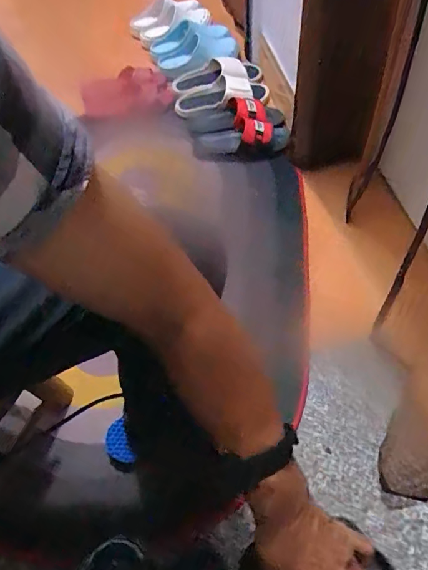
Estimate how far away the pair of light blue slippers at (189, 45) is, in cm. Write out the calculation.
Endpoints: (149, 53), (233, 37)
True size: about 23.7 cm
Apparent size = sqrt((233 - 149)^2 + (53 - 37)^2) = 86 px
Focal length: about 450 px
Distance = focal length * true size / apparent size = 450 * 23.7 / 86 = 124.0 cm
